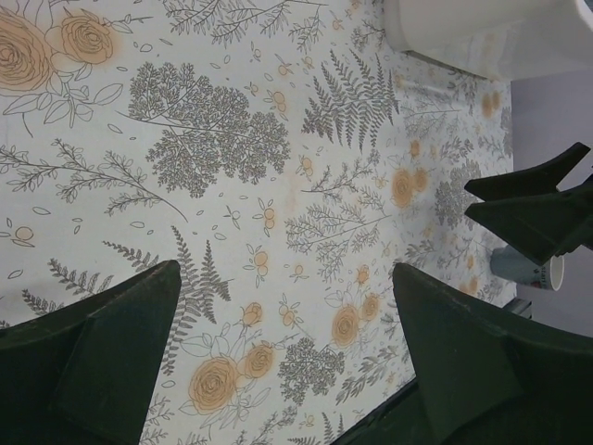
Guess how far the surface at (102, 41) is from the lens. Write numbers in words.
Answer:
Twenty-one centimetres.
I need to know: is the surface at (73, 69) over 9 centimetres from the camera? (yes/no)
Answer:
Yes.
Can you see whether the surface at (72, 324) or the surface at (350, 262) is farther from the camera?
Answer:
The surface at (350, 262).
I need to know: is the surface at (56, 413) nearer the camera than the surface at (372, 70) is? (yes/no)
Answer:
Yes.
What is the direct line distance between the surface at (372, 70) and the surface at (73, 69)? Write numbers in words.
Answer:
Twenty-eight centimetres.
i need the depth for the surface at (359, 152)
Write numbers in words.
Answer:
Thirty-seven centimetres.
